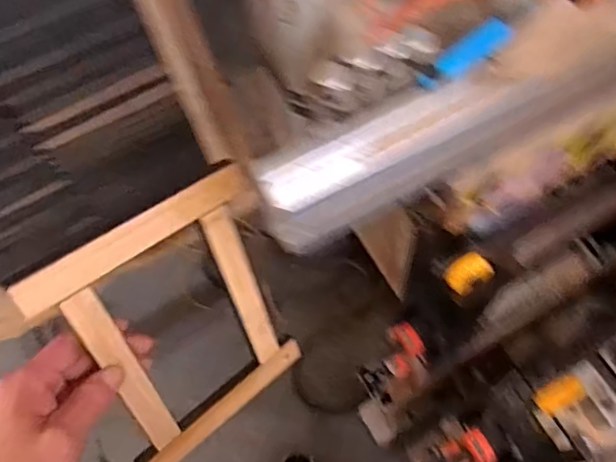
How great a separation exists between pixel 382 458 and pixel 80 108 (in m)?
1.20

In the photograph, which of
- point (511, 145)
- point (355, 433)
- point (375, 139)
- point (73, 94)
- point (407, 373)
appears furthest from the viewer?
point (355, 433)

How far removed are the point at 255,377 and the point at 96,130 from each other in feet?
1.28

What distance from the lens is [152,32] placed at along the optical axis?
2.054 feet

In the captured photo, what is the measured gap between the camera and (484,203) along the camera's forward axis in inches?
19.98

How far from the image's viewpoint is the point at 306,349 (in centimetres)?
165.2

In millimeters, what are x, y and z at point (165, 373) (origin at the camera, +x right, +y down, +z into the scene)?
(-411, 416, 1560)

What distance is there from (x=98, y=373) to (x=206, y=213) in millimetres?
142

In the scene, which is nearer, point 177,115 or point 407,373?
point 177,115

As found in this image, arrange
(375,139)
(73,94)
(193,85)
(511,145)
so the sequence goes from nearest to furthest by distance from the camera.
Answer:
(375,139) < (511,145) < (73,94) < (193,85)

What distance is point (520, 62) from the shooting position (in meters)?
0.36

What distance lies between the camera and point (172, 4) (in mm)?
612

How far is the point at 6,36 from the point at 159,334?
3.760 ft

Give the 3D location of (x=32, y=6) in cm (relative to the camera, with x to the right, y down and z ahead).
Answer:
(-27.2, -22.3, 55.1)

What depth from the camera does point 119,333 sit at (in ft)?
1.36

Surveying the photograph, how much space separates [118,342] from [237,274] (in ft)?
0.37

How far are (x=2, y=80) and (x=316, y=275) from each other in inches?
45.27

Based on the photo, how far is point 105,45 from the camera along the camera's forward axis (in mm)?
622

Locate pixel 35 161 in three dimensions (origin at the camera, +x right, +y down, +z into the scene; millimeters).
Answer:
(-337, -87, 686)

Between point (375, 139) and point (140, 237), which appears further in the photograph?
point (140, 237)

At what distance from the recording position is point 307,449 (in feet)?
5.06

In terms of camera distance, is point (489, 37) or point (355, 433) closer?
point (489, 37)

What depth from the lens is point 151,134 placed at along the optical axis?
739 millimetres
